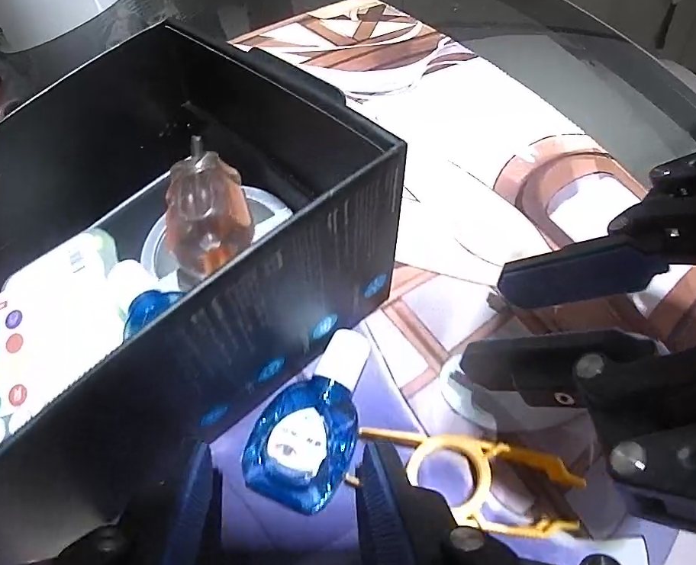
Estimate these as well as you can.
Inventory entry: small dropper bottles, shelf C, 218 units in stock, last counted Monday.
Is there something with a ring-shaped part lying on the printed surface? Yes, there is
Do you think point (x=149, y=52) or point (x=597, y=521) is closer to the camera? point (x=597, y=521)
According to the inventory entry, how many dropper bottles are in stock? 218 units
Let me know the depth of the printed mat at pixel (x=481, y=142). 217 mm
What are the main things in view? Black box, small bottles, yellow plastic piece, printed sheet, robot grippers
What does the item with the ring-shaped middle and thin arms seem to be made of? It seems to be made of plastic.
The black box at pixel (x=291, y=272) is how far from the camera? 107 mm
